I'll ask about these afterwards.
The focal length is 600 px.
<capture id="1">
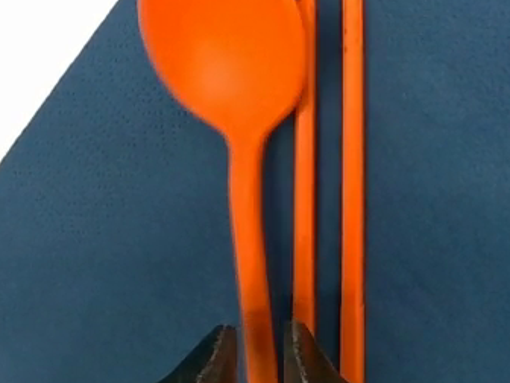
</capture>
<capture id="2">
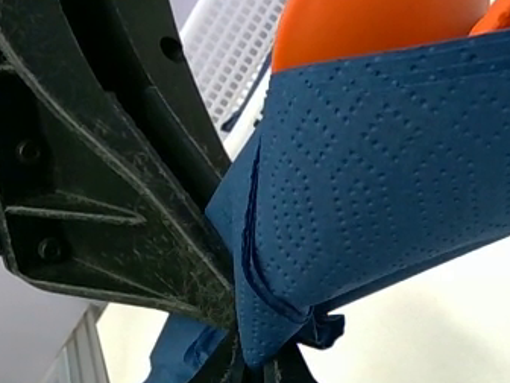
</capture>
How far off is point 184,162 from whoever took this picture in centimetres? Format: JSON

{"answer_cm": 15.6}

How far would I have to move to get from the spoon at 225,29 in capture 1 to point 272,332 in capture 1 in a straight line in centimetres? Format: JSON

{"answer_cm": 7.7}

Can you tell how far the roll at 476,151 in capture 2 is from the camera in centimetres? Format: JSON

{"answer_cm": 8.7}

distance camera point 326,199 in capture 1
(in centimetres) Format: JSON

{"answer_cm": 15.1}

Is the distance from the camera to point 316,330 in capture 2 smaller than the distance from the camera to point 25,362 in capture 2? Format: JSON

{"answer": true}

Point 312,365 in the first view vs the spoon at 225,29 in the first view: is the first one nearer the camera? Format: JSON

{"answer": true}

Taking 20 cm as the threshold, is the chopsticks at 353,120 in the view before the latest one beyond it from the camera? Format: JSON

{"answer": false}

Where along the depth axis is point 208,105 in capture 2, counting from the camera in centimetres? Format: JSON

{"answer_cm": 67.0}

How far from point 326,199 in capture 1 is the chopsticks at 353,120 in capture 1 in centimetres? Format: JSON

{"answer_cm": 2.1}

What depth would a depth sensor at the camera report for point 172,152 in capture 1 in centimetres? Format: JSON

{"answer_cm": 16.1}

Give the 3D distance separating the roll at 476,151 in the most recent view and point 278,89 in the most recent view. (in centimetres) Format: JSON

{"answer_cm": 3.0}

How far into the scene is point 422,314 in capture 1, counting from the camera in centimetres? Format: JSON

{"answer_cm": 15.0}

